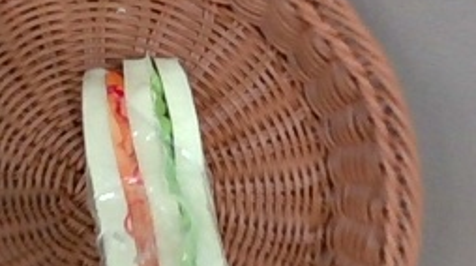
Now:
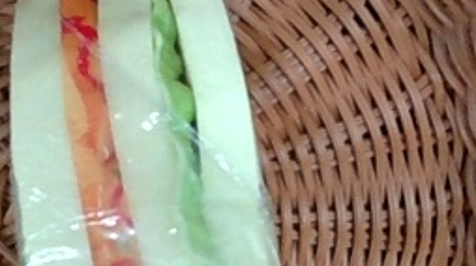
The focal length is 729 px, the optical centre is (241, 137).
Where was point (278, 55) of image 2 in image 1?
[219, 99]
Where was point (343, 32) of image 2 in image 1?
[254, 86]
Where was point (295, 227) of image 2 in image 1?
[232, 192]
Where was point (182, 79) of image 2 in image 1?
[166, 115]
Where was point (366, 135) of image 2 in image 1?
[269, 141]
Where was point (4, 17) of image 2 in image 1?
[75, 83]
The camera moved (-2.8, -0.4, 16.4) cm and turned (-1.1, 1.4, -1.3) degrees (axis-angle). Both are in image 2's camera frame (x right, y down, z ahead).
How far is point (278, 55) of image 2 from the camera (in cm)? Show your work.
Same point in image 1: (219, 99)
Lens distortion: small
With the camera's turn undone = (219, 99) rotated by (1.1, -1.4, 1.3) degrees = (202, 84)
Parallax in x = 202 - 278 = -76 px
Pixels from centre = 202 - 241 = -39 px
Depth = (focal length * move right - pixels from centre * move ahead) / parallax = (729 * (-2.8) - (-39) * 16.4) / (-76) = (-2041.2 - (-639.6)) / (-76) = -1401.6 / (-76) = 18.4 cm
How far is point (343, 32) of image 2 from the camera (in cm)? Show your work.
Same point in image 1: (254, 86)
Lens distortion: small
With the camera's turn undone = (254, 86) rotated by (1.1, -1.4, 1.3) degrees = (238, 72)
Parallax in x = 238 - 343 = -105 px
Pixels from centre = 238 - 241 = -3 px
Depth = (focal length * move right - pixels from centre * move ahead) / parallax = (729 * (-2.8) - (-3) * 16.4) / (-105) = (-2041.2 - (-49.2)) / (-105) = -1992 / (-105) = 19.0 cm
